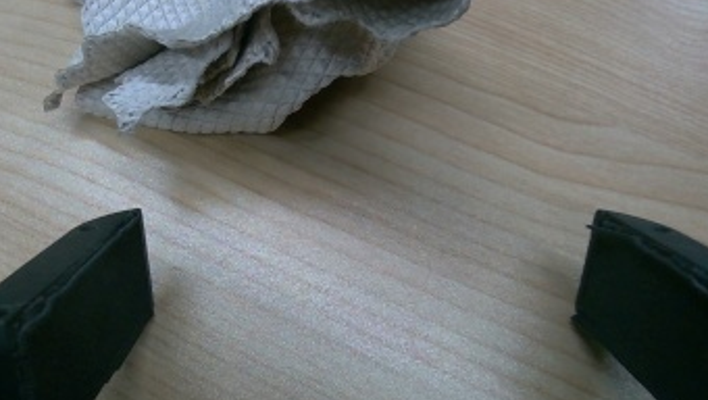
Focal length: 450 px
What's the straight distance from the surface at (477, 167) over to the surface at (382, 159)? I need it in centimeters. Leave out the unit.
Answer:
2.3
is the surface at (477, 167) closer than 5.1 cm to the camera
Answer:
no
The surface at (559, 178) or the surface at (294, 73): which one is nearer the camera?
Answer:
surface at (294, 73)
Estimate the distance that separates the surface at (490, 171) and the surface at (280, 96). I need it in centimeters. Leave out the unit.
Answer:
5.4
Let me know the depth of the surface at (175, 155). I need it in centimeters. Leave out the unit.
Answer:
11.0
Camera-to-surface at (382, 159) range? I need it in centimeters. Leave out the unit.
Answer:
11.3
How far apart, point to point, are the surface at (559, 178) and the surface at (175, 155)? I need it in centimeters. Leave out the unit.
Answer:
9.4
